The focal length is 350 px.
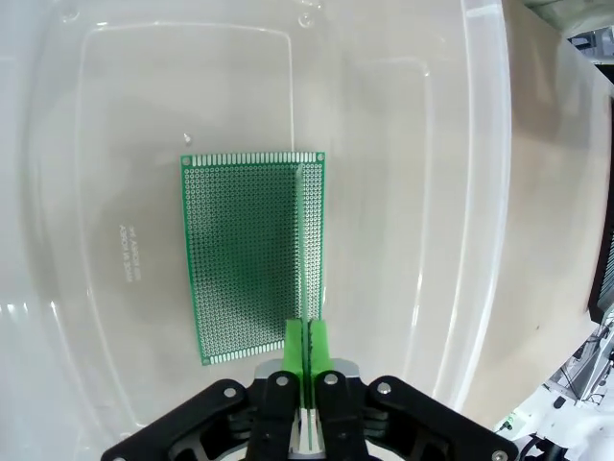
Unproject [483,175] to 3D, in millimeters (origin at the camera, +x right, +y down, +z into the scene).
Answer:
(70, -24, 126)

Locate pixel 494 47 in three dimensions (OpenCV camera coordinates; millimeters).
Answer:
(74, -74, 110)

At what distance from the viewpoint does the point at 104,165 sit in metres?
0.145

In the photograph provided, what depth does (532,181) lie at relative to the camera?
1.038 ft

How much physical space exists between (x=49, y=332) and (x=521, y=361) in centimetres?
54.5

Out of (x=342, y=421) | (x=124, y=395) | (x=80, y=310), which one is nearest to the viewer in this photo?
(x=342, y=421)

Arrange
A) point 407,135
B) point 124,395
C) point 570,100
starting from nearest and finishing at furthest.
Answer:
point 124,395 → point 407,135 → point 570,100

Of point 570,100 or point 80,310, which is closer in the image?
point 80,310

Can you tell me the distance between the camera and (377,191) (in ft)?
0.722

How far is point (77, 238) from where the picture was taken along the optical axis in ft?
0.477

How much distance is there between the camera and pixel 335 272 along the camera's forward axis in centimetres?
21.8

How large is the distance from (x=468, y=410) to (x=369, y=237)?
314mm

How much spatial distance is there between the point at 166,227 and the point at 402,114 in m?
0.163

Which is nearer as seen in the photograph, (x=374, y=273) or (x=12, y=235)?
(x=12, y=235)

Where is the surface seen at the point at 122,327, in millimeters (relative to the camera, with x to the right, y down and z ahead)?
(-101, 51, 165)

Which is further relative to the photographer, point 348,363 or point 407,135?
point 407,135

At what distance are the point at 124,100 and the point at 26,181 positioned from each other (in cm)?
6.3

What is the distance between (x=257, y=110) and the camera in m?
0.173

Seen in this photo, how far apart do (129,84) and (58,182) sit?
59 millimetres

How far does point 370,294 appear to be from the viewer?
0.781ft

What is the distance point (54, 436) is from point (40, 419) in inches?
0.62

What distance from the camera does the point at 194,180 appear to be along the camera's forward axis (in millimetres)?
166

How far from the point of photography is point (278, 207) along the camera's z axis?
189 millimetres
